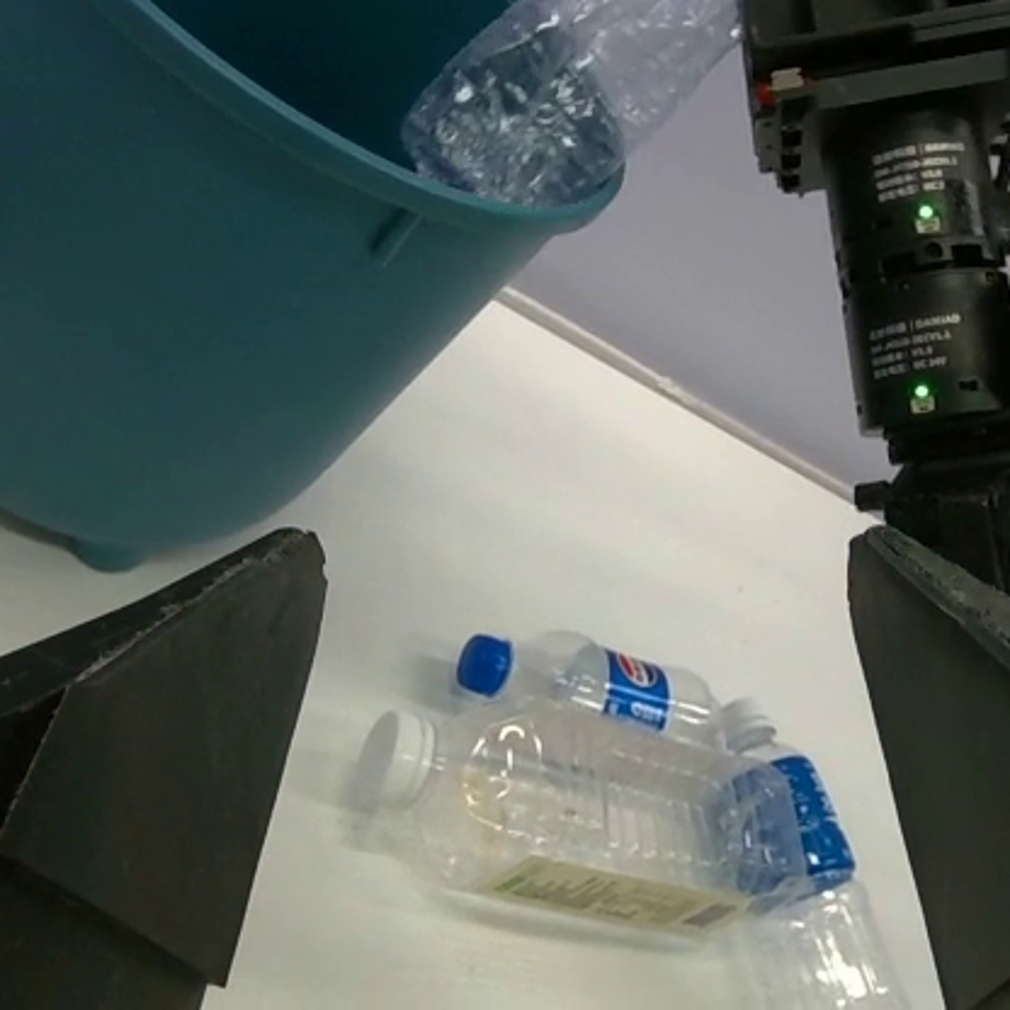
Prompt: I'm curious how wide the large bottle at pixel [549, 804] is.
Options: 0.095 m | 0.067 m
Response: 0.095 m

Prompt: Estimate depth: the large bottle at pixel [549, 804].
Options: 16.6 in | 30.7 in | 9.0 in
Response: 16.6 in

